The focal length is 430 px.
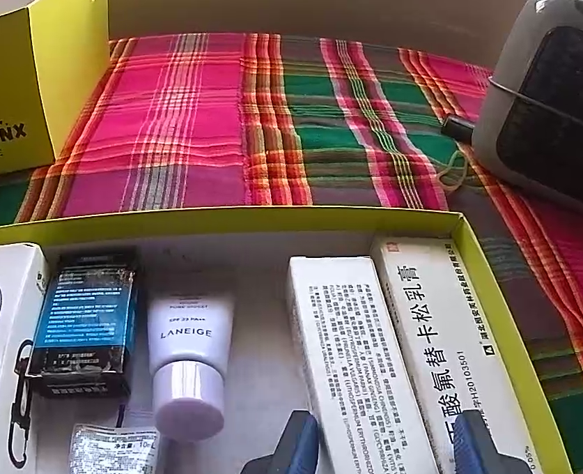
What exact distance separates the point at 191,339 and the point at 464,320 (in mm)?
95

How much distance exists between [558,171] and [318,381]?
7.83 inches

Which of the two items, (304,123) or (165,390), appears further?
(304,123)

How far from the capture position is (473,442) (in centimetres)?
8.7

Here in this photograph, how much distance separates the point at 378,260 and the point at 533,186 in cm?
14.2

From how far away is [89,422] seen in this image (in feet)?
0.415

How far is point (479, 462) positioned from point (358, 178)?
17.4cm

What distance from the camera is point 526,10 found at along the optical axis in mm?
193

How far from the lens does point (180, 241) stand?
0.162m

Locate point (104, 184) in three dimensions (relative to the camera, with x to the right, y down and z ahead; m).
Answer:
(-0.101, -0.031, 0.213)

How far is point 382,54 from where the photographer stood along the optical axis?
375mm

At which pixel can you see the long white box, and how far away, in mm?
[378,434], 112 mm

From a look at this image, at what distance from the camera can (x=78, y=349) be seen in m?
0.127

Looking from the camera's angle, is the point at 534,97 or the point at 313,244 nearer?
the point at 313,244

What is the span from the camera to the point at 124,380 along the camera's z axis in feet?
0.416

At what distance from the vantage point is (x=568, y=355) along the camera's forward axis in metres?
0.163

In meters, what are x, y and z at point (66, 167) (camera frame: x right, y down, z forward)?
(-0.129, -0.043, 0.218)

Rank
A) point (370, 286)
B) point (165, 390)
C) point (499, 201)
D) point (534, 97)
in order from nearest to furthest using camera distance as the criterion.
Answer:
1. point (165, 390)
2. point (370, 286)
3. point (534, 97)
4. point (499, 201)
